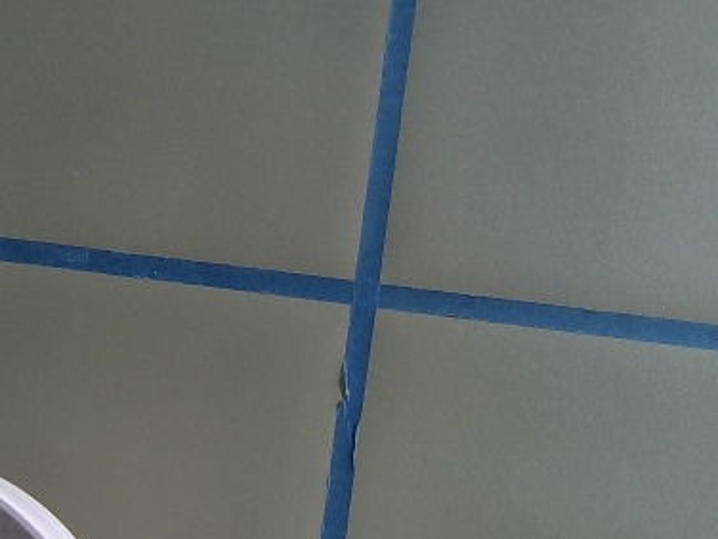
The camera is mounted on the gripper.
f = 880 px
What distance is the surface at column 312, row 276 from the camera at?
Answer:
Around 36.5 cm.
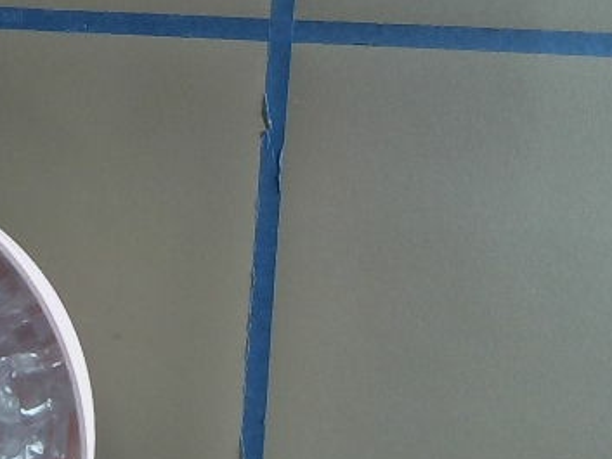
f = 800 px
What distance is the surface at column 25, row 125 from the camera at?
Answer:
Around 34.9 cm.
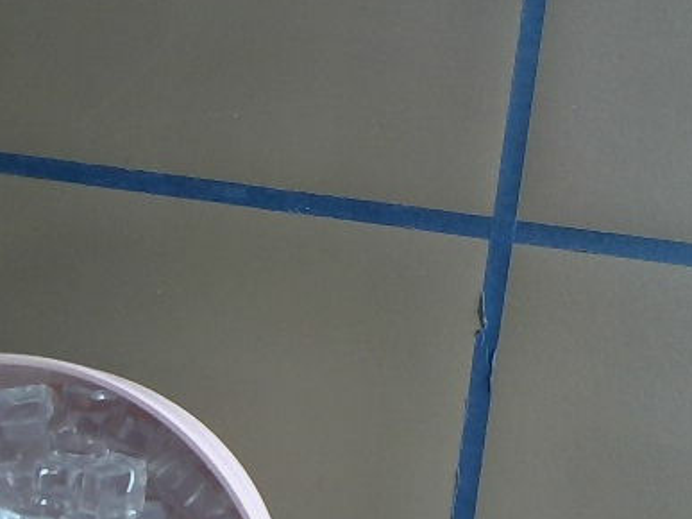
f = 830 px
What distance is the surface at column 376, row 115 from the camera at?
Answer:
Around 37.1 cm.
